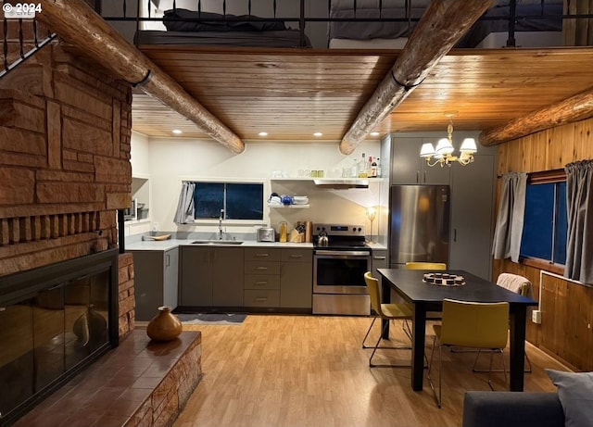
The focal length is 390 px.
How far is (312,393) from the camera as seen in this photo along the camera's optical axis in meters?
3.08

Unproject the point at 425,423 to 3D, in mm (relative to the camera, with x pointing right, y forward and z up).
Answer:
(890, 2668, -1448)

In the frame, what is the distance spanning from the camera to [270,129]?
4953 millimetres

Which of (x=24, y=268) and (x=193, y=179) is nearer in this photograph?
(x=24, y=268)

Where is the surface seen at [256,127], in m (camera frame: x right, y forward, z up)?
(-0.50, 4.85, 1.08)

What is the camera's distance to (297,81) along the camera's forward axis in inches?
116

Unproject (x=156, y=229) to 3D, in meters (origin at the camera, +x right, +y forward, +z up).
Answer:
(-2.12, 5.84, -0.24)

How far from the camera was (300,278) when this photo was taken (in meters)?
5.21

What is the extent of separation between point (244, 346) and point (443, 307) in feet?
6.98

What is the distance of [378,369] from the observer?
11.6 ft

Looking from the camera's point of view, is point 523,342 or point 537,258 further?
point 537,258

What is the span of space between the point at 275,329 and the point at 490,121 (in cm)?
346

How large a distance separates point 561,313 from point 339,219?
299 cm

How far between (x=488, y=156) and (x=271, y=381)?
389 cm

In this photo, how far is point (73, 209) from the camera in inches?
93.9

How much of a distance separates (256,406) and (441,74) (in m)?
2.78

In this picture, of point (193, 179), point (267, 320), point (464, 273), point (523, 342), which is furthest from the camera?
point (193, 179)

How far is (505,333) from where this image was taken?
287 centimetres

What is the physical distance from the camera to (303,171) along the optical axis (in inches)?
227

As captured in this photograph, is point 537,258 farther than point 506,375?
Yes

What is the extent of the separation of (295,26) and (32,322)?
3.74m

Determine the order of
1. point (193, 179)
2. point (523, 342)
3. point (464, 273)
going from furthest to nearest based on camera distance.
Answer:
point (193, 179)
point (464, 273)
point (523, 342)

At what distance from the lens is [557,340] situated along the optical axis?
3846 millimetres
